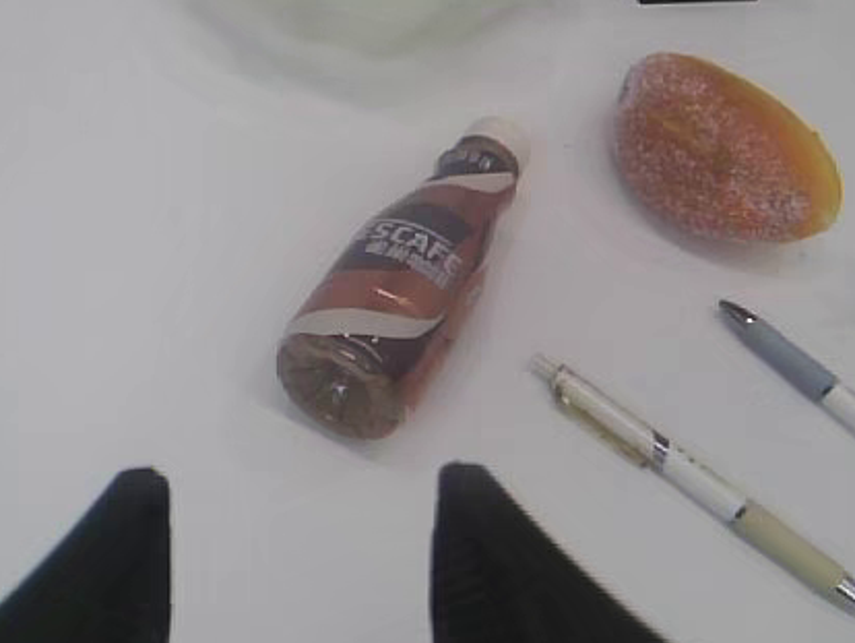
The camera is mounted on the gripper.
<question>Tell me the distance between the camera and the bottle near (407, 278). In inches, please.</question>
<answer>15.2</answer>
<question>In which direction and by how much should the end effector translate sideways to align with the bottle near (407, 278)? In inches, please. Use signs: + is right.</question>
<answer>+1.7</answer>
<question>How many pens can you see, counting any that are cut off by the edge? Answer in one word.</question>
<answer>Two</answer>
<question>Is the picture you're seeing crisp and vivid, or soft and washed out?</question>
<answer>It is rather soft and washed out, with muted colours.</answer>
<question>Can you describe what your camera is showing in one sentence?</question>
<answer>A Nescafe drink bottle lies on a white surface near some pens and an orange-red, mango-like fruit, with dark gripper fingers at the bottom edge.</answer>
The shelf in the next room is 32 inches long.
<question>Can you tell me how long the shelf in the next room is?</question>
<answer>32 inches</answer>
